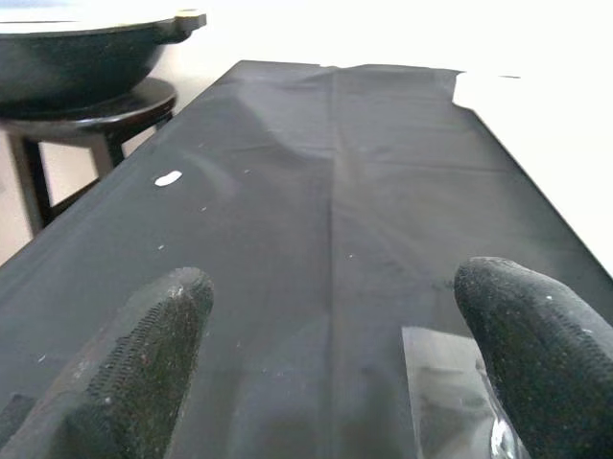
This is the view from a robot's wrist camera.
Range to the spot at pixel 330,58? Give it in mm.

714 millimetres

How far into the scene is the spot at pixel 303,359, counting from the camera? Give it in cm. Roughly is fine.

19 centimetres

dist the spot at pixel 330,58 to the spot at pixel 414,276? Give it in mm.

582 millimetres

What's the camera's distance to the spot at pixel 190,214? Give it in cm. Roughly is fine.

30 centimetres

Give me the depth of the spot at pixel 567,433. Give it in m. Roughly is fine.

0.06 metres

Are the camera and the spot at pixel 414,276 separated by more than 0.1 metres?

Yes

